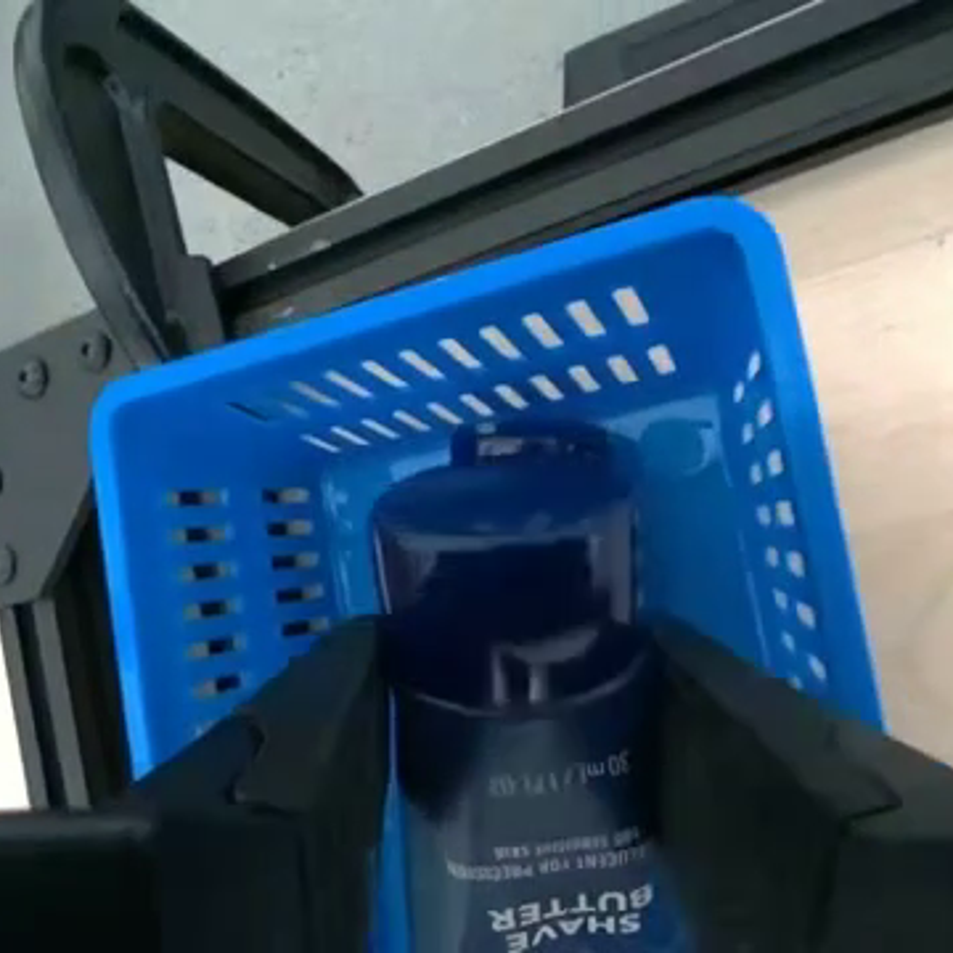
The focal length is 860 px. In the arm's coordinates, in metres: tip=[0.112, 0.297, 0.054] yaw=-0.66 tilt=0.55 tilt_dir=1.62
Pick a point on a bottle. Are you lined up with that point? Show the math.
Bottle: pixel (512, 639)
Where the gripper would land: (502, 637)
Error right in the picture ≈ 0.007 m
Error up in the picture ≈ 0.002 m
Picture right, in the arm's axes = (cos(yaw), sin(yaw)) = (cos(-0.66), sin(-0.66)) = (0.790, -0.613)
Picture up, in the arm's axes = (-sin(yaw), cos(yaw)) = (0.613, 0.790)
Move = error right * picture right + error up * picture up = 0.007 * (0.790, -0.613) + 0.002 * (0.613, 0.790) = (0.007, -0.003) m
New position = tip + move = (0.112, 0.297) + (0.007, -0.003) = (0.119, 0.294) m
Length of the move = sqrt(0.007^2 + (-0.003)^2) = 0.008 m
Lined up (within 0.02 m)? 0.008 < 0.02, so yes
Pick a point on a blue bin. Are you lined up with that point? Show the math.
Blue bin: pixel (623, 329)
Where the gripper would land: (502, 637)
Error right in the picture ≈ 0.011 m
Error up in the picture ≈ 0.046 m
Picture right, in the arm's axes = (cos(yaw), sin(yaw)) = (cos(-0.66), sin(-0.66)) = (0.790, -0.613)
Picture up, in the arm's axes = (-sin(yaw), cos(yaw)) = (0.613, 0.790)
Move = error right * picture right + error up * picture up = 0.011 * (0.790, -0.613) + 0.046 * (0.613, 0.790) = (0.037, 0.030) m
New position = tip + move = (0.112, 0.297) + (0.037, 0.030) = (0.149, 0.327) m
Length of the move = sqrt(0.037^2 + 0.030^2) = 0.048 m
Lined up (within 0.02 m)? 0.048 >= 0.02, so no
